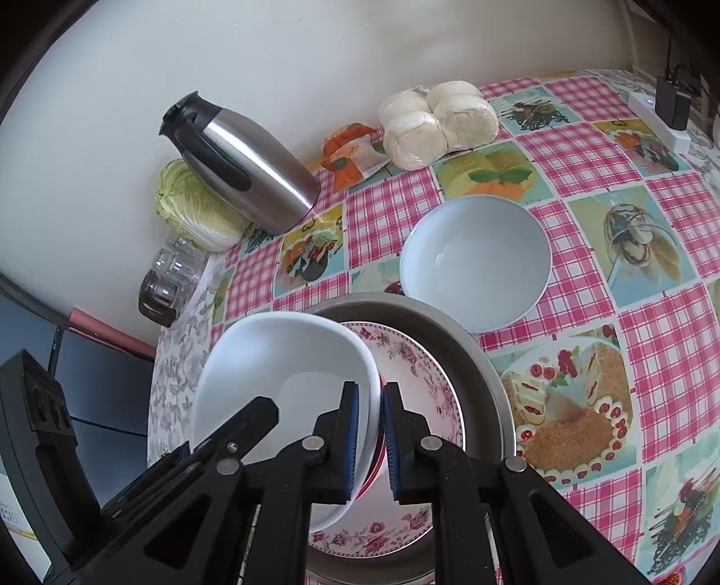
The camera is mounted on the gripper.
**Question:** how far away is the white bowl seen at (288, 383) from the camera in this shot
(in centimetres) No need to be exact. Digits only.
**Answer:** 17

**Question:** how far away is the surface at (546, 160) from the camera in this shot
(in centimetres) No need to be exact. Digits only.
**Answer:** 22

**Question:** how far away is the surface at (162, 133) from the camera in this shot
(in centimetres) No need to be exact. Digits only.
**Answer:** 24

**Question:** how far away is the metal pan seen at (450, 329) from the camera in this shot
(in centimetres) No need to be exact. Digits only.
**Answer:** 17

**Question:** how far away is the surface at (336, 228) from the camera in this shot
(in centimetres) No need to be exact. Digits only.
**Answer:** 35

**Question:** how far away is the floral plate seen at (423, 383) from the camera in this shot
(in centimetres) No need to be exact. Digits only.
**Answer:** 19

